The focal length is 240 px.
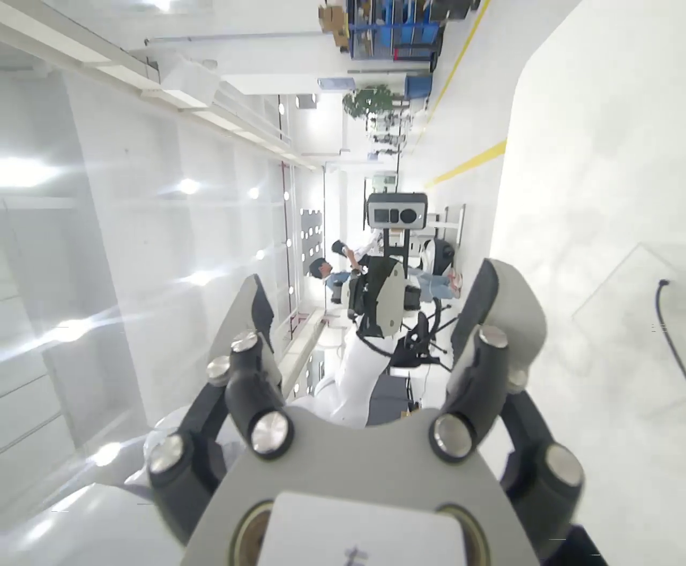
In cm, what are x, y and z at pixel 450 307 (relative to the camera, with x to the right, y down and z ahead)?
(102.9, 50.9, 280.4)

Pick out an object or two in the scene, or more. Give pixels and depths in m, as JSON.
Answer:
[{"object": "plant", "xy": [370, 100], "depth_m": 5.190}]

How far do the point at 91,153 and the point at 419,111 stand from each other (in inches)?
229.72

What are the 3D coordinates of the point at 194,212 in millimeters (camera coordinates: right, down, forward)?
(-3272, -1012, 4611)

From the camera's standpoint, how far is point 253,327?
9.4 centimetres

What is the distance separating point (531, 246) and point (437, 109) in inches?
192.06

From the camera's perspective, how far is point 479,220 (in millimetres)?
2206

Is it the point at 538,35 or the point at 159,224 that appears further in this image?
the point at 159,224

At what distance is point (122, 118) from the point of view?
3.679 m

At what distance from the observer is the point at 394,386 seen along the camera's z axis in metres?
4.648

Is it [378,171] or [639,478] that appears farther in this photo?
[378,171]

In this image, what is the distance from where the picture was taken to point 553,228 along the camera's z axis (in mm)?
324

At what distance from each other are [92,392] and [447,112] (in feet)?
21.681

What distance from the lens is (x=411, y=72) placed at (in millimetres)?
4638

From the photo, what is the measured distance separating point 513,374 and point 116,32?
21.500 ft

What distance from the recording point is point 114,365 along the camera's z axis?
363.5 centimetres

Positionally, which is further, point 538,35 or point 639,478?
point 538,35

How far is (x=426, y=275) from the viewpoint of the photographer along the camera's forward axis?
8.739ft
